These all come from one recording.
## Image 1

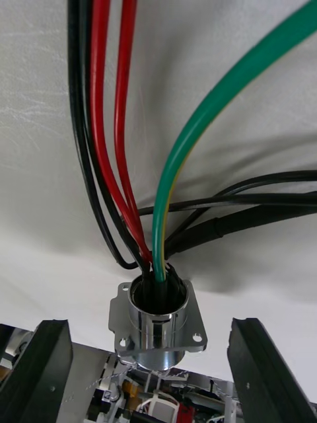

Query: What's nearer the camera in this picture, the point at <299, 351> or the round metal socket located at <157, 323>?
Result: the round metal socket located at <157, 323>
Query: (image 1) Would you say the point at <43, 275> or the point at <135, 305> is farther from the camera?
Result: the point at <43, 275>
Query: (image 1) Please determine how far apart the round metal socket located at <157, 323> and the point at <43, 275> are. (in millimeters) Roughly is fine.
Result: about 82 millimeters
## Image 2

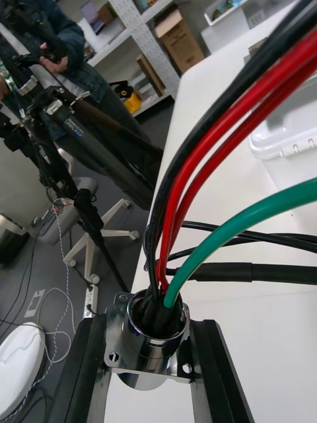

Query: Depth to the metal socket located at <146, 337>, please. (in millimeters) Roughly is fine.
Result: about 89 millimeters
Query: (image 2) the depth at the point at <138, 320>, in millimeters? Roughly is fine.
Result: about 97 millimeters
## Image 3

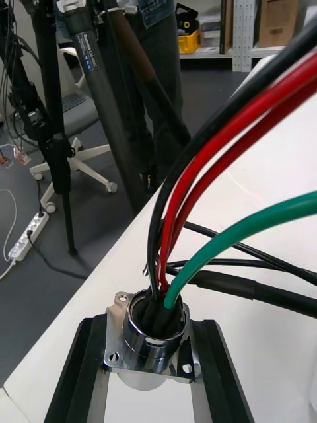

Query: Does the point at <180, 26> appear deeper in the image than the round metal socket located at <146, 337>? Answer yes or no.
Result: yes
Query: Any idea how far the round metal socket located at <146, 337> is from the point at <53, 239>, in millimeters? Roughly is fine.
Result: about 1401 millimeters
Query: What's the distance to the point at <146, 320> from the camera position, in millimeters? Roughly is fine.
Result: about 92 millimeters
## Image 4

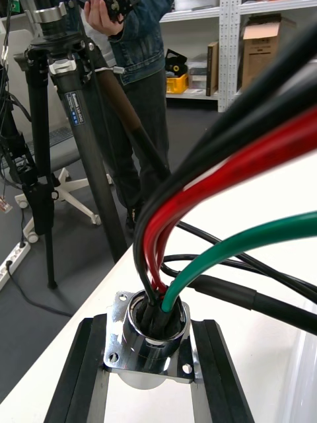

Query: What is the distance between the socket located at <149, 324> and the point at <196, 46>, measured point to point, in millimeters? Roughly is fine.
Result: about 2898 millimeters
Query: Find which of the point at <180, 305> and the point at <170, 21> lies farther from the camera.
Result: the point at <170, 21>
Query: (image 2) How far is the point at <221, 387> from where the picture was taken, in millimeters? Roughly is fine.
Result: about 73 millimeters
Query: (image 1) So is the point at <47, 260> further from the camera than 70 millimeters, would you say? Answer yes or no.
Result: yes
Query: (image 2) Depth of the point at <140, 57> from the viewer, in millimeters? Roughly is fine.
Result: about 2410 millimeters
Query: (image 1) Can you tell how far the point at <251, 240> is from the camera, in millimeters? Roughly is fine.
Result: about 74 millimeters
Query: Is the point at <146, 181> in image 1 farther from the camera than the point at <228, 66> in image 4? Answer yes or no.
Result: no
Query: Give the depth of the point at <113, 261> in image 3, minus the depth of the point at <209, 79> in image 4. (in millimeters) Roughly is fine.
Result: -1964 millimeters
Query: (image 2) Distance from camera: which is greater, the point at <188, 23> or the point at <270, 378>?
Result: the point at <188, 23>
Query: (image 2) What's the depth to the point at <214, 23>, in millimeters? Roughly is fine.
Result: about 2211 millimeters
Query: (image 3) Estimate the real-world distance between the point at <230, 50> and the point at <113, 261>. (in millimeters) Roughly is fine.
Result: about 2489 millimeters
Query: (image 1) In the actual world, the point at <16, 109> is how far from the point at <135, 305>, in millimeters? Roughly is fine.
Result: about 70 millimeters
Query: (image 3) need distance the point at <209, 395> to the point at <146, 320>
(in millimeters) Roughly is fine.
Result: about 30 millimeters
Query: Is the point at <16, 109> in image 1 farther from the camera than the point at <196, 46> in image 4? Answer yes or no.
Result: no
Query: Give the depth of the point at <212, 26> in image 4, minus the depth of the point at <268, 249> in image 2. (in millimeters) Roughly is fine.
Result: 1961 millimeters
